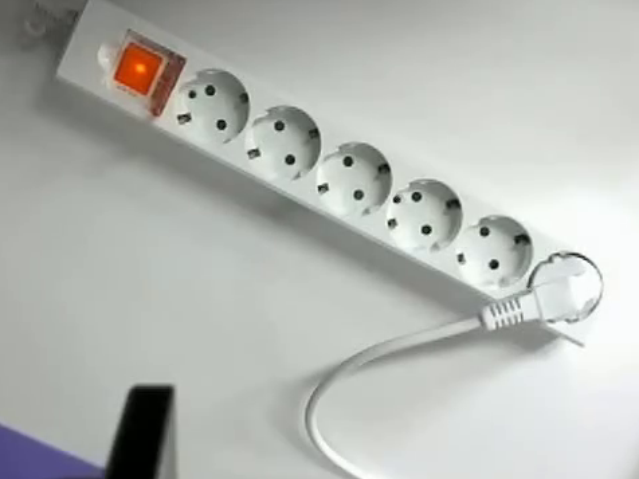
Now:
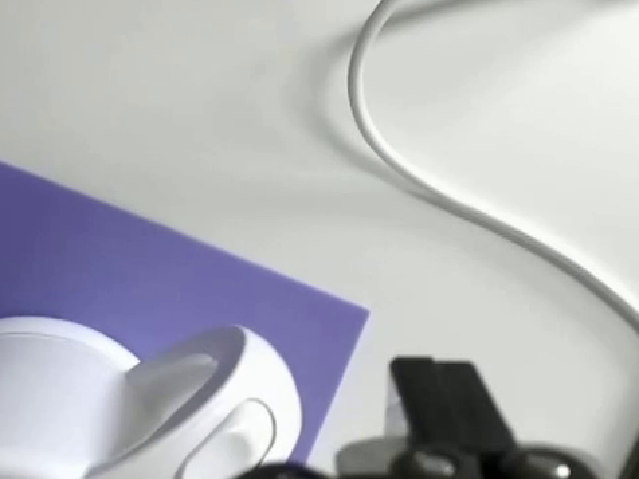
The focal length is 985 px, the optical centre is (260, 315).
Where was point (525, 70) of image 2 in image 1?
[453, 403]
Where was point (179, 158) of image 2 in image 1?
[192, 456]
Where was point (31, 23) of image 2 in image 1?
[92, 363]
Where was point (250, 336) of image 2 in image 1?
out of view
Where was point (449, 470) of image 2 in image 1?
on the gripper
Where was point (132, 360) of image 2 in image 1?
out of view
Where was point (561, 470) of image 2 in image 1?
on the gripper
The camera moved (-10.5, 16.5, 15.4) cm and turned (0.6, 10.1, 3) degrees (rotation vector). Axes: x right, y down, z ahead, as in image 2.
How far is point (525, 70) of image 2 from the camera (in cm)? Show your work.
Match in image 1: (453, 403)
Lens distortion: small
With the camera's turn undone = (453, 403) rotated by (-0.6, -10.1, -3) degrees = (282, 406)
Disparity in y = 406 - 70 = 336 px
Pixels from centre = 406 - 315 = 91 px
Depth = (focal length × move down - pixels from centre × move ahead) / disparity = (985 × 16.5 - 91 × 15.4) / 336 = (16252.5 - 1401.4) / 336 = 14851.1 / 336 = 44.2 cm
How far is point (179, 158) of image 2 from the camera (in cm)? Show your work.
Match in image 1: (192, 456)
Lens distortion: small
With the camera's turn undone = (192, 456) rotated by (-0.6, -10.1, -3) degrees = (21, 479)
Disparity in y = 479 - 158 = 321 px
Pixels from centre = 479 - 315 = 164 px
Depth = (focal length × move down - pixels from centre × move ahead) / disparity = (985 × 16.5 - 164 × 15.4) / 321 = (16252.5 - 2525.6) / 321 = 13726.9 / 321 = 42.8 cm
